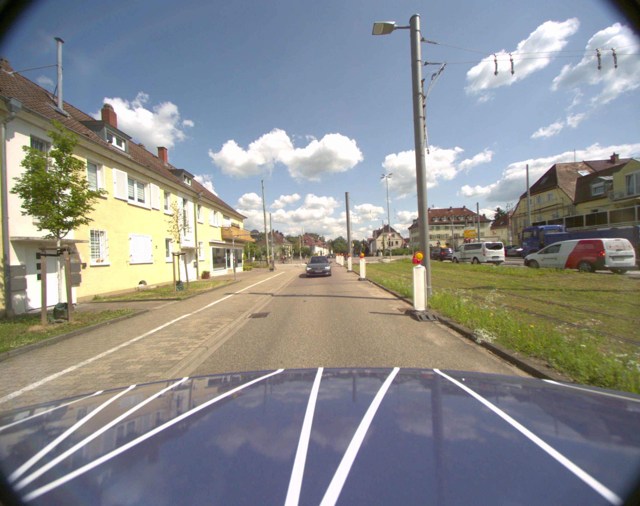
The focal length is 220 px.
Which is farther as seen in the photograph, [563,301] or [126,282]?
[126,282]

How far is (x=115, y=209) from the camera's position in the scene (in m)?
10.1

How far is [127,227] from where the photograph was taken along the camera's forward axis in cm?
1069

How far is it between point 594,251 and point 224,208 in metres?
24.9

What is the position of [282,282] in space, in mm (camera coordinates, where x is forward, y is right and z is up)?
(14219, -2478, -1678)

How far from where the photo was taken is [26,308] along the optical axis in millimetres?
7034

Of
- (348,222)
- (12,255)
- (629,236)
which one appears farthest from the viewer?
(348,222)

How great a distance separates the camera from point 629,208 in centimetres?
2231

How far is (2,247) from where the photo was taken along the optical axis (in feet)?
21.0

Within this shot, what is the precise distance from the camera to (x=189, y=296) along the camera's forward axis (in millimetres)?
9462

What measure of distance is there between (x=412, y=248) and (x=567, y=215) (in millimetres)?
45832

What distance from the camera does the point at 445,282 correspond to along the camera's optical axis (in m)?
11.9

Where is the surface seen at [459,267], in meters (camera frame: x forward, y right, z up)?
(18.51, 11.35, -0.99)

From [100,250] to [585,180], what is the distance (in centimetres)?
4721

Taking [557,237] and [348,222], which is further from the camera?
[348,222]

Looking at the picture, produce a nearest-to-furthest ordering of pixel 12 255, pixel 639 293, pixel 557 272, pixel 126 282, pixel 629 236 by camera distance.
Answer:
pixel 12 255
pixel 639 293
pixel 126 282
pixel 557 272
pixel 629 236

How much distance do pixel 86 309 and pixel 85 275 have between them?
1.62 meters

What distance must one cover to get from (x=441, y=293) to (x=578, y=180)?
36793mm

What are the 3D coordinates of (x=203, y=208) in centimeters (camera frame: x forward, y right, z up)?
(1761, -927, 368)

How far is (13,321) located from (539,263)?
2332 centimetres

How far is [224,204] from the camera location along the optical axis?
2416cm

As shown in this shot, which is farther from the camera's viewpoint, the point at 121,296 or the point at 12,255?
the point at 121,296

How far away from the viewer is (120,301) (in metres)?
8.96
